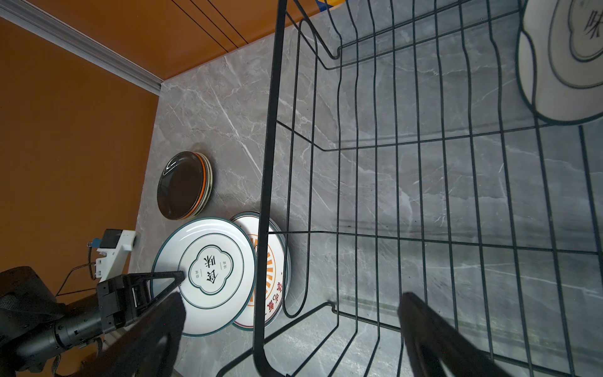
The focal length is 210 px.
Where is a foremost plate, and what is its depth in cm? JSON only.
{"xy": [208, 249], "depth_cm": 39.0}
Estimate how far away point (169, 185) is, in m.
0.514
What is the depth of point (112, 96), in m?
0.646
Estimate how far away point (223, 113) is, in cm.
51.5
